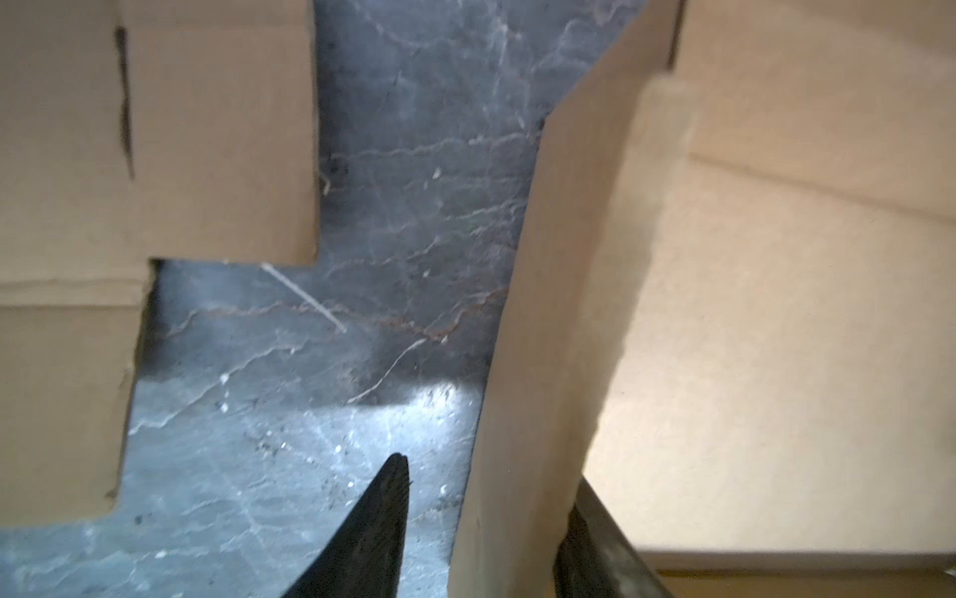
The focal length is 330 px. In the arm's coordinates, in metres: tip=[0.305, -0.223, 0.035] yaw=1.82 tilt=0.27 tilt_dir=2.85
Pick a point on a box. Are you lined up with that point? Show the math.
Box: pixel (157, 100)
Spot straight below the gripper: (464, 420)
Offset right in the image ≈ -0.073 m
Offset up in the image ≈ 0.092 m
Image right, in the arm's axes = (cos(yaw), sin(yaw)) = (cos(1.82), sin(1.82)) = (-0.247, 0.969)
Image up, in the arm's axes = (-sin(yaw), cos(yaw)) = (-0.969, -0.247)
Move = offset right · image right + offset up · image up = -0.073 · (-0.247, 0.969) + 0.092 · (-0.969, -0.247) = (-0.071, -0.093) m
Target = tip + move = (0.305, -0.223) + (-0.071, -0.093) = (0.234, -0.316) m
Length of the move = √((-0.071)² + (-0.093)²) = 0.117 m
Lined up (within 0.02 m)? 0.117 ≥ 0.02, so no
